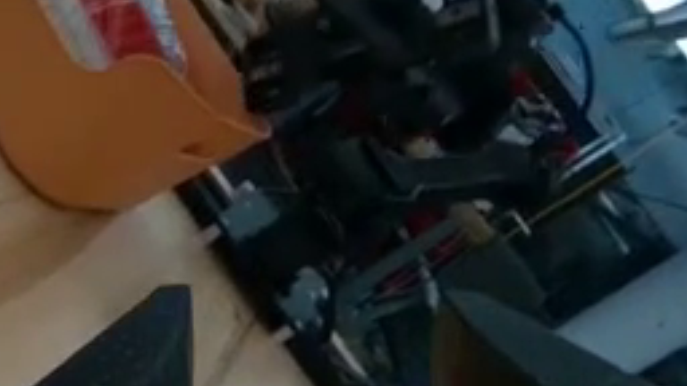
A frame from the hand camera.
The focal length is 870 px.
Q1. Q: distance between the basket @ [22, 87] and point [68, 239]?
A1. 9.6 centimeters.

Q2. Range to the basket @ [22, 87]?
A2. 50.0 centimeters.

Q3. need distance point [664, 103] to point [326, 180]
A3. 500.7 centimeters.

